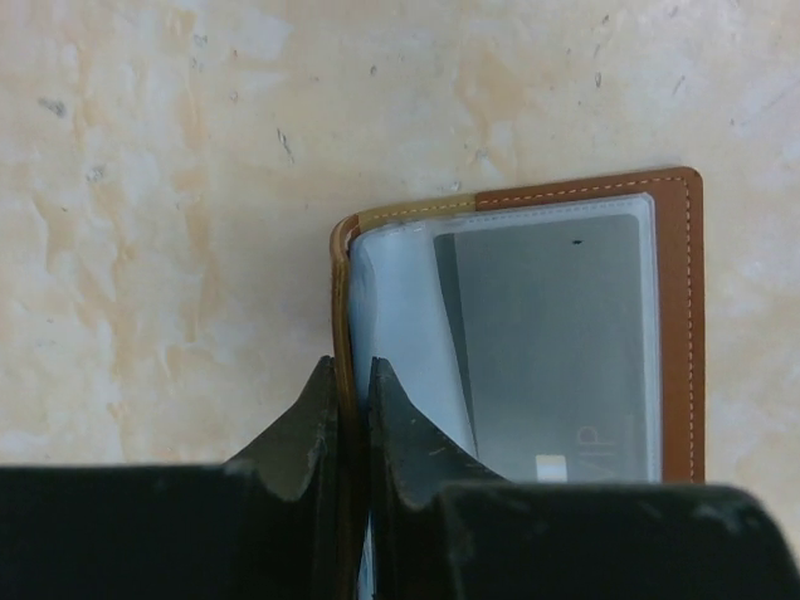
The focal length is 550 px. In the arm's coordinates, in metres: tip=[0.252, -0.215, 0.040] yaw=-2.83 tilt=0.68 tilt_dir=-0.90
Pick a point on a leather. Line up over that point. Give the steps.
Leather: at (672, 185)
Spot straight below the gripper: (375, 349)
Gap right in the image ≈ 0.078 m
Gap up in the image ≈ 0.050 m
Image right, in the arm's axes = (cos(yaw), sin(yaw)) = (cos(-2.83), sin(-2.83)) = (-0.952, -0.307)
Image up, in the arm's axes = (-sin(yaw), cos(yaw)) = (0.307, -0.952)
Move = gap right × image right + gap up × image up = 0.078 × (-0.952, -0.307) + 0.050 × (0.307, -0.952) = (-0.059, -0.072) m
Target = tip + move = (0.252, -0.215) + (-0.059, -0.072) = (0.193, -0.287) m
Distance to move = √((-0.059)² + (-0.072)²) = 0.093 m
Lined up before moving (within 0.02 m)? 0.093 ≥ 0.02, so no
